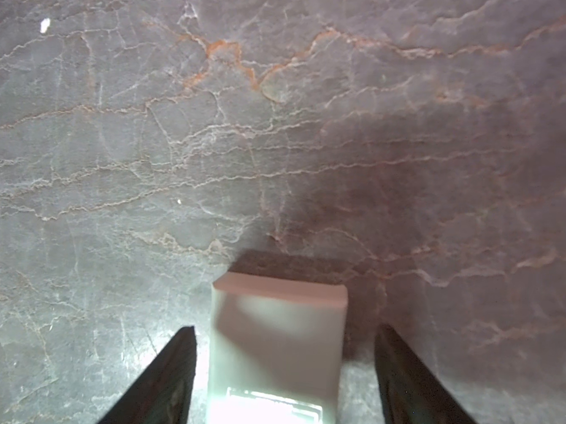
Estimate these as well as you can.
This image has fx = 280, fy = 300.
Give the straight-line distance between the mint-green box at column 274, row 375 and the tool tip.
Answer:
The gap between the jaw tips and the mint-green box at column 274, row 375 is about 18 mm.
